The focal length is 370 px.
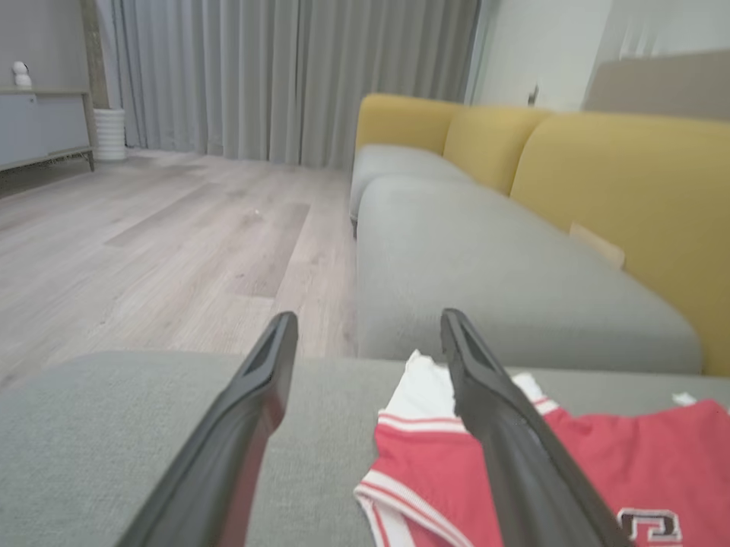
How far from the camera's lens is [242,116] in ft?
11.070

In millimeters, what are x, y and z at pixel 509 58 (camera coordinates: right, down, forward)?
(944, -1415, 2456)

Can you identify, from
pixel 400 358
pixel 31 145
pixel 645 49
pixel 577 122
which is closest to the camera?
pixel 400 358

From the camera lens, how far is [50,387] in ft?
1.040

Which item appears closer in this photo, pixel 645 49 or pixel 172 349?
pixel 172 349

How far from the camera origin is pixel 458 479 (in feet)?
0.814

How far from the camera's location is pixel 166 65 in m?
3.206

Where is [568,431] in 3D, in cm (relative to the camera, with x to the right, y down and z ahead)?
(16.8, 13.1, 29.7)

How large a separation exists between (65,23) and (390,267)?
3.216m

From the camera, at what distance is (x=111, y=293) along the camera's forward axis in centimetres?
112.6

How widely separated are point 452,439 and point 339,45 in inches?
141.34

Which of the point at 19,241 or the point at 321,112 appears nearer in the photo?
the point at 19,241

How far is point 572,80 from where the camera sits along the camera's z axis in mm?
1716

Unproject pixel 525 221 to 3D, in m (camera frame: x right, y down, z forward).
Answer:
(0.447, -0.146, 1.041)

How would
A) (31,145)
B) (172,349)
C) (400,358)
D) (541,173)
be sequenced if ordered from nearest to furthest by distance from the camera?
(400,358), (172,349), (541,173), (31,145)

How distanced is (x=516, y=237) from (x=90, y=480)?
862mm

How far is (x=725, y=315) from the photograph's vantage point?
0.619 meters

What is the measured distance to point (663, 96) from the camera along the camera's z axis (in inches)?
47.29

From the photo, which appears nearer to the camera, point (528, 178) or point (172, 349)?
point (172, 349)

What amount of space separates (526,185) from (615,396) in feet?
3.904

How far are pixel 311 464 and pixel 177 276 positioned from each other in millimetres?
1194

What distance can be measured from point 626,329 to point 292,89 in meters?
3.381

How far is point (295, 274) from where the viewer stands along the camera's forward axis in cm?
139.5
